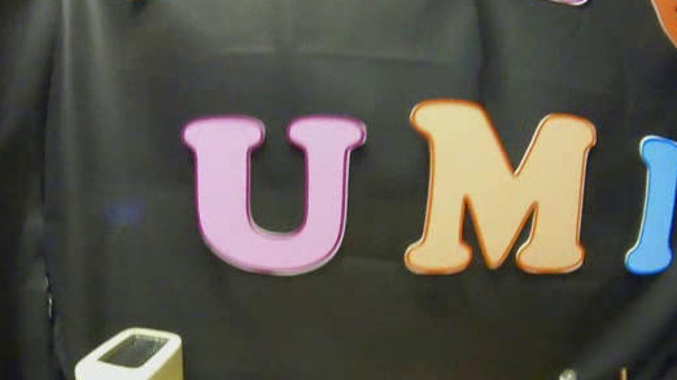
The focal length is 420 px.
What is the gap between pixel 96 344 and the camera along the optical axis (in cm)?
70.6

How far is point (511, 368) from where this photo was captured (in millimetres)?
687

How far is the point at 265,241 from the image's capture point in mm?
692

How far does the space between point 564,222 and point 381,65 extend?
426mm

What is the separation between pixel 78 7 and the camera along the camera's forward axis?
2.304 feet

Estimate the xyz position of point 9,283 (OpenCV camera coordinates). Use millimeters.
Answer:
(-733, 223, 697)

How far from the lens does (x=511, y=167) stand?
2.194ft

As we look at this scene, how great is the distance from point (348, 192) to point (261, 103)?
22.5cm

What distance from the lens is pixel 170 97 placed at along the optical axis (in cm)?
69.8

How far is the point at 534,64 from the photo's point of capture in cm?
65.0

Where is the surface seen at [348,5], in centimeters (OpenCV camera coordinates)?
(4.2, -37.6, 68.9)

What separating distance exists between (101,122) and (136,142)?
0.310ft

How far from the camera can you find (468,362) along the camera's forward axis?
686 mm

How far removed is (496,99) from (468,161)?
14.1 cm

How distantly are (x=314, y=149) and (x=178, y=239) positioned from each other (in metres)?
0.304

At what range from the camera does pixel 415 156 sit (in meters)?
0.689

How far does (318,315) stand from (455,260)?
26.2cm

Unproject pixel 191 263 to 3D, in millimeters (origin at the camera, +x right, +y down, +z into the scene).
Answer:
(-263, 150, 701)
